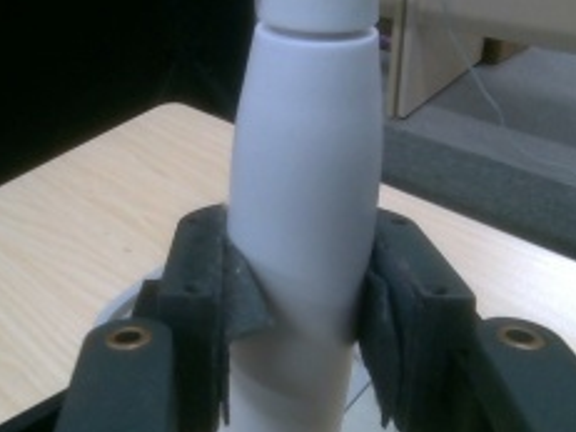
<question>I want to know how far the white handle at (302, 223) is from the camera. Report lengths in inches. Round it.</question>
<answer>3</answer>
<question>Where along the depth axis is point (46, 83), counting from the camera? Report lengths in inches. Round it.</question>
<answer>41</answer>
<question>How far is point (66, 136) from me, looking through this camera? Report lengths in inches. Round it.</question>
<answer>45</answer>
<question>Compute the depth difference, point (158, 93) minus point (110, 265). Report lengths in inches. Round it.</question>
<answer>35</answer>
